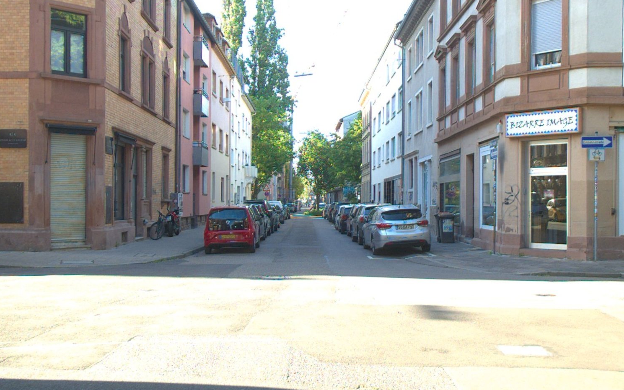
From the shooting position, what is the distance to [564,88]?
1795 cm

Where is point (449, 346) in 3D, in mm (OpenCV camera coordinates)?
(1474, 1553, 7218)

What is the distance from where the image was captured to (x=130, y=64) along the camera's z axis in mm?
23489

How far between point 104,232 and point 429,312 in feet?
44.3

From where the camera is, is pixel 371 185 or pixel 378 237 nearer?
pixel 378 237

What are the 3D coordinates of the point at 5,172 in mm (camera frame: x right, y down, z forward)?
(-8623, -604, 19207)

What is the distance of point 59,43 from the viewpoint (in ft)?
65.0

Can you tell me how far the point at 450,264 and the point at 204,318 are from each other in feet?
33.7

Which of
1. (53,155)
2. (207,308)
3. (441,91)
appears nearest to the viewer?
(207,308)

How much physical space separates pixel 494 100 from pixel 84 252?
42.9ft

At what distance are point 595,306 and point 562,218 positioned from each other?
11.6m

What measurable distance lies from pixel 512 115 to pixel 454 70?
26.8 feet

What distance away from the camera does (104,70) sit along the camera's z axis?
20479 mm

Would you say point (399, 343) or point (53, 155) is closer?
point (399, 343)

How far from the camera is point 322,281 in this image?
13.1 m

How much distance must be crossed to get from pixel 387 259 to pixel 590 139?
640cm

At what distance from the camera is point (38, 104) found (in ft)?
62.9

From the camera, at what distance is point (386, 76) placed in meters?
49.7

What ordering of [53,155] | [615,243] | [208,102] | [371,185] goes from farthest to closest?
[371,185] > [208,102] > [53,155] > [615,243]

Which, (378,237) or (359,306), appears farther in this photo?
(378,237)

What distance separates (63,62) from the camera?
19.9m

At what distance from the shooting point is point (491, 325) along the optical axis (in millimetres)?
8501

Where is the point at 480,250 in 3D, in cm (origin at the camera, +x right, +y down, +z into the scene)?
(519, 164, 2070)
